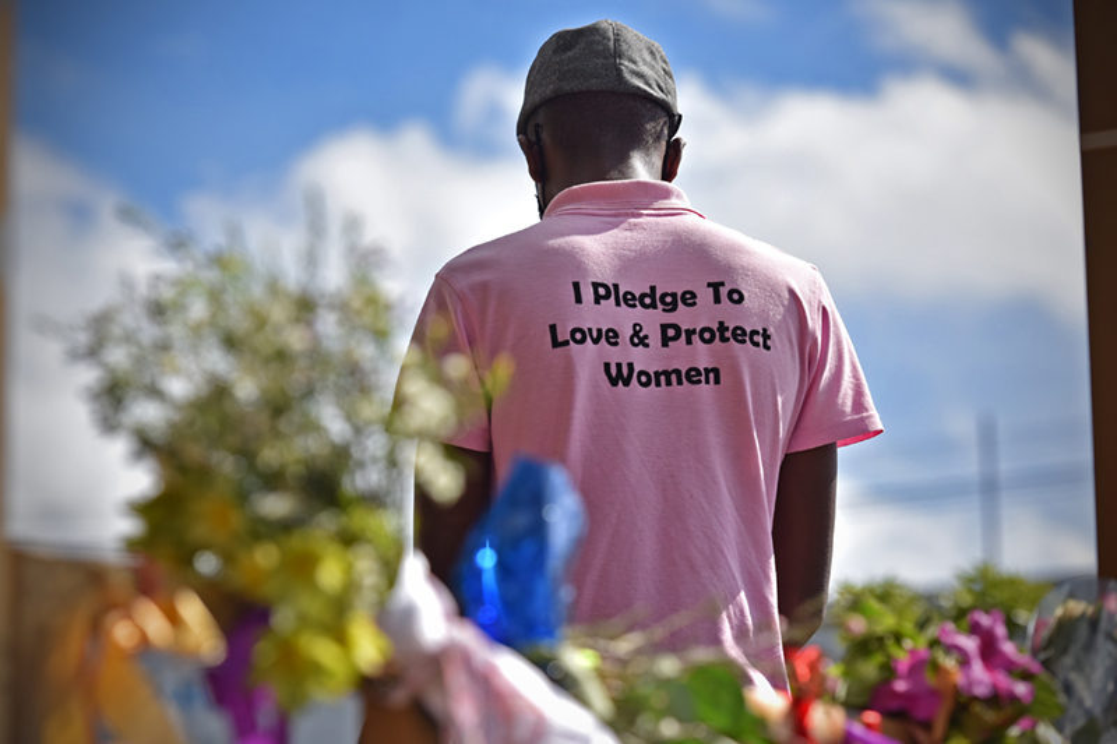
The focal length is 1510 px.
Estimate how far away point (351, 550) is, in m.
1.18
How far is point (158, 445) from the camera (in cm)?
119.7
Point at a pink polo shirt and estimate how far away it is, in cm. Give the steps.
Position in the image: (656, 395)
Opposite edges: (556, 198), (782, 680)
Span in pixels = √((782 - 556)² + (680 - 198)²) = 532 px
Actual span ≈ 59.2 cm
Depth = focal length × actual span / span in pixels = 1510 × 59.2 / 532 = 168.0 cm
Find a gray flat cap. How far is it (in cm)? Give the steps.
Position in the image: (598, 67)
Opposite edges: (528, 74), (666, 62)
Span in pixels = √((666 - 528)² + (74 - 62)²) = 139 px
Actual span ≈ 16.9 cm
Depth = focal length × actual span / span in pixels = 1510 × 16.9 / 139 = 183.6 cm
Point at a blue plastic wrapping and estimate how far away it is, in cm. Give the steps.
Position in the image: (522, 557)
Opposite edges: (501, 642), (546, 462)
Span in pixels = √((546 - 501)² + (642 - 462)²) = 186 px
Actual span ≈ 15.7 cm
Depth = focal length × actual span / span in pixels = 1510 × 15.7 / 186 = 127.5 cm
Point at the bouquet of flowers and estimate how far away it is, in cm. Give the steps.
Position in the image: (271, 448)
Opposite edges: (217, 247), (334, 695)
Span in pixels = √((334 - 217)² + (695 - 247)²) = 463 px
Actual span ≈ 36.5 cm
Depth = focal length × actual span / span in pixels = 1510 × 36.5 / 463 = 119.0 cm
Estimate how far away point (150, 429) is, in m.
1.21
